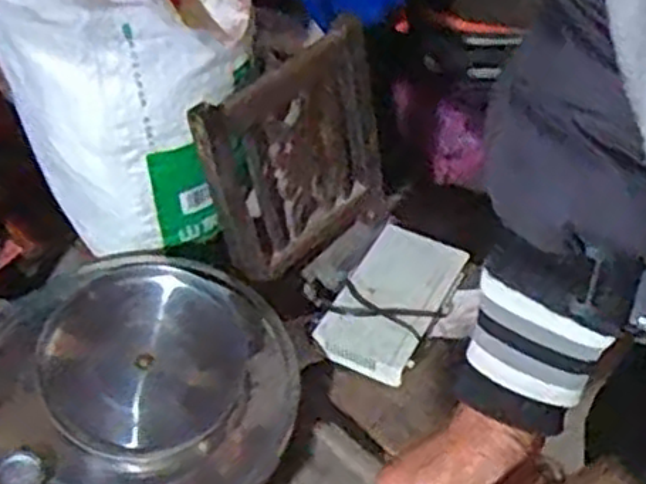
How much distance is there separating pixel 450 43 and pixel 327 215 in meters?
0.659

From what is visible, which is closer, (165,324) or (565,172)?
(565,172)

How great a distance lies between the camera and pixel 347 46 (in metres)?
1.085

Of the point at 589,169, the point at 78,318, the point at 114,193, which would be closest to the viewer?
the point at 589,169

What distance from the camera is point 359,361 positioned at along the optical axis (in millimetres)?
1083

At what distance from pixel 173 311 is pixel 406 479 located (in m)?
0.591

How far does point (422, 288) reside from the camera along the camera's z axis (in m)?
1.159

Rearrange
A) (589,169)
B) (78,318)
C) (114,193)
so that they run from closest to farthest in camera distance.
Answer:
(589,169) < (78,318) < (114,193)

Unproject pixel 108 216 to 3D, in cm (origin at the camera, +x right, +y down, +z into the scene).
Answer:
(-26.2, -2.9, 112.5)

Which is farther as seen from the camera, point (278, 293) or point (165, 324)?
point (278, 293)

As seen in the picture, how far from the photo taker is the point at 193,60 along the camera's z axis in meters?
1.019

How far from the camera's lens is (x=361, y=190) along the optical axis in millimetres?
1234

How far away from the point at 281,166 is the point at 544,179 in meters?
0.699

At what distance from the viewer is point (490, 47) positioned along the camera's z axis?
1.750 meters

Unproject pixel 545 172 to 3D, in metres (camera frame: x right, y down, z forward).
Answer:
(0.106, -0.033, 0.417)

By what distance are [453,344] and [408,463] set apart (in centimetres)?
66.7

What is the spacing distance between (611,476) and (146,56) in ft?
2.272

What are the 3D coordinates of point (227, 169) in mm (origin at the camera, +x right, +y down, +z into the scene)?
(-106, -81, 1035)

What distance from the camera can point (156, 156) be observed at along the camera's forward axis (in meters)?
1.079

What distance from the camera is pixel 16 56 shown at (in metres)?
0.996

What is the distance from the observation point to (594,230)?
42.2cm

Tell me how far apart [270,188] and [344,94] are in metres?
0.151
